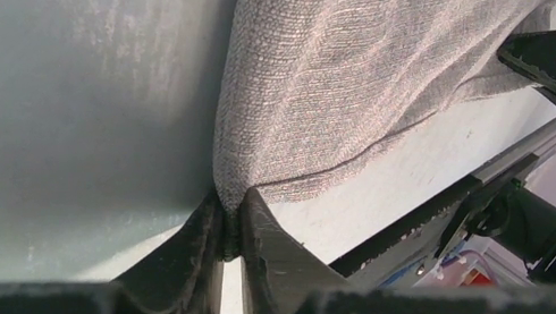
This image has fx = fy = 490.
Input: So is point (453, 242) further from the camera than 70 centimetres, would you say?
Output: no
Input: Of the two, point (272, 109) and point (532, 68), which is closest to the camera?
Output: point (272, 109)
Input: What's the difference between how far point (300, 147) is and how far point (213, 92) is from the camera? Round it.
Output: about 4 centimetres
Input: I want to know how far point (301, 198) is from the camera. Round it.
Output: about 18 centimetres
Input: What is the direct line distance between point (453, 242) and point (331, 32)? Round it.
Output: about 40 centimetres
